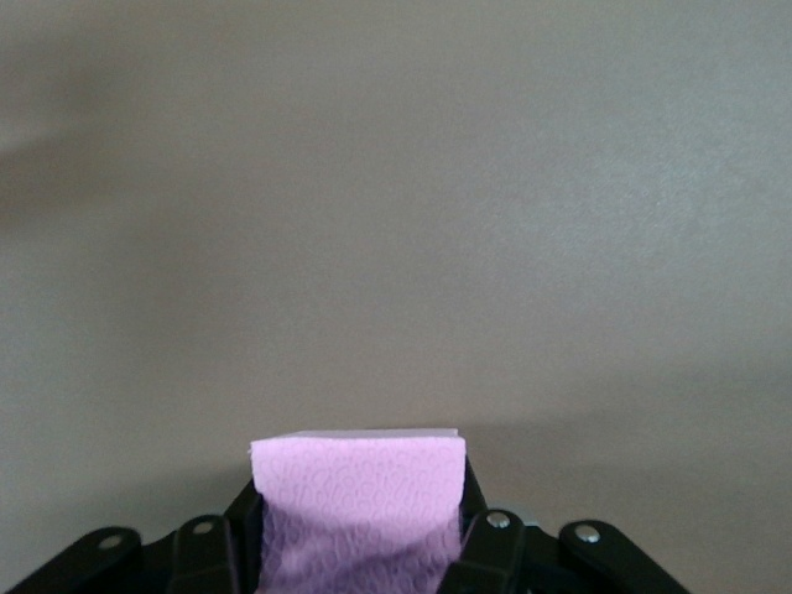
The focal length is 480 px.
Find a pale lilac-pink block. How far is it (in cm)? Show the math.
Position in the image: (361, 520)
Endpoints: (267, 511), (458, 511)
Size in the image = 458 - 267 = 191 px
Actual size ≈ 5.0 cm
Distance from the camera = focal length × actual size / size in the image = 480 × 5.0 / 191 = 12.6 cm
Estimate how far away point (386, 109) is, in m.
0.236
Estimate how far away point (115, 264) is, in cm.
24.6
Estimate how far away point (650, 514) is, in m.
0.207
